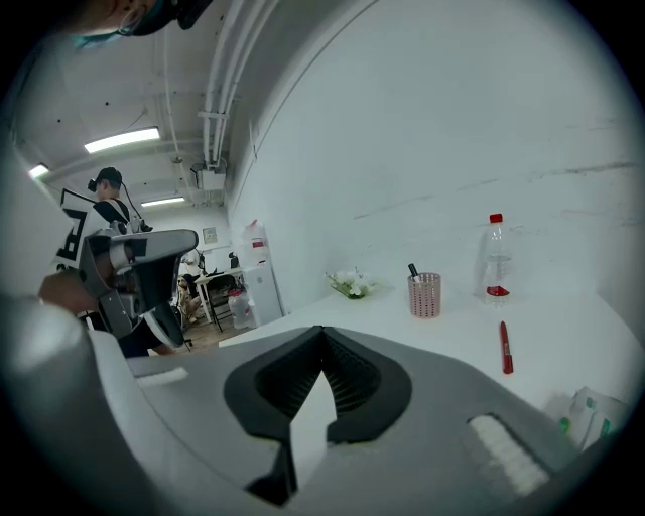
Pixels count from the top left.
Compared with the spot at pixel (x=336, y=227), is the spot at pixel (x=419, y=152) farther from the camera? No
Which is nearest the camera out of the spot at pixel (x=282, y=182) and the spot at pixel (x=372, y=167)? The spot at pixel (x=372, y=167) is closer.
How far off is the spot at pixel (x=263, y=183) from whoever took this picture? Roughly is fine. Roughly 1426 mm from the viewpoint.
